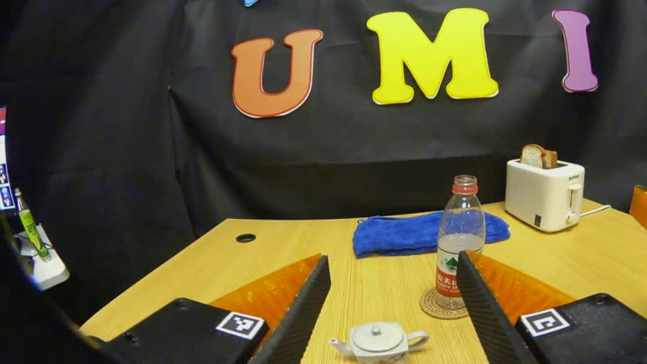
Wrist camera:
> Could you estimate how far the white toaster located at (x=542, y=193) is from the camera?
41.6 centimeters
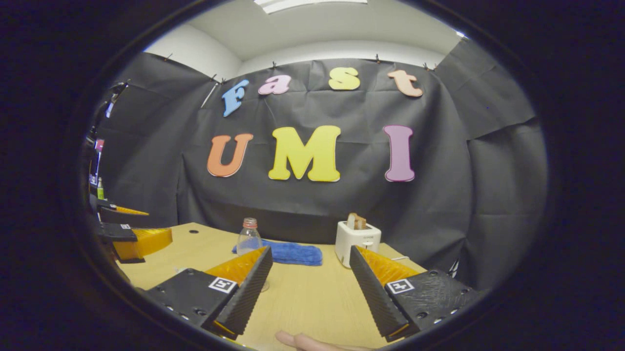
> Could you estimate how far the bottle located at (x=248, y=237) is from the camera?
29.4 centimeters
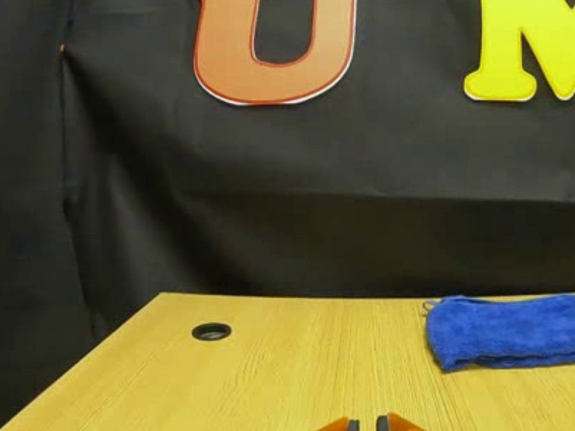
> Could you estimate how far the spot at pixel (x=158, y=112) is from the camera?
72.9 centimeters
